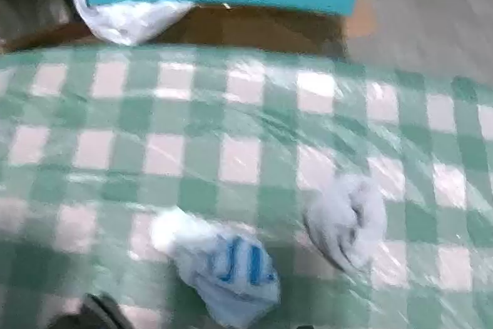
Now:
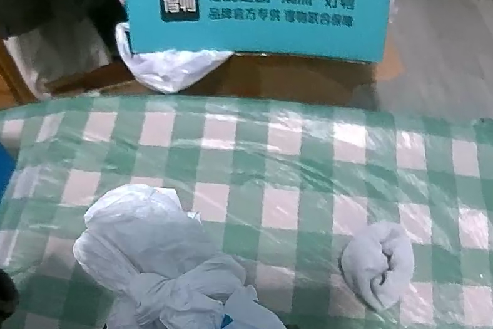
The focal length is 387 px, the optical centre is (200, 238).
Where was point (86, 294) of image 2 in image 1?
[34, 257]
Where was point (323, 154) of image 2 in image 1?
[287, 104]
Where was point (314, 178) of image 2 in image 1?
[277, 129]
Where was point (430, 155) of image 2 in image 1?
[403, 108]
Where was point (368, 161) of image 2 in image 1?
[335, 112]
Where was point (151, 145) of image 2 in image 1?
[102, 97]
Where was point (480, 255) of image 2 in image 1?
[457, 215]
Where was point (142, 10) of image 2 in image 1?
out of view
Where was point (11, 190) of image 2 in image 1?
out of view
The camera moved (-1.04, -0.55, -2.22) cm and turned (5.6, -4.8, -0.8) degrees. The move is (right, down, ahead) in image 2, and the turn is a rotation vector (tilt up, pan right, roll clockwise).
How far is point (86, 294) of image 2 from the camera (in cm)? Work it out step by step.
Same point in image 1: (34, 257)
Lens distortion: too large to triangulate
Estimated depth ~ 30.3 cm
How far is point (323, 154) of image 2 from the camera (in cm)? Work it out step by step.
Same point in image 1: (287, 104)
Lens distortion: too large to triangulate
Estimated depth ~ 32.5 cm
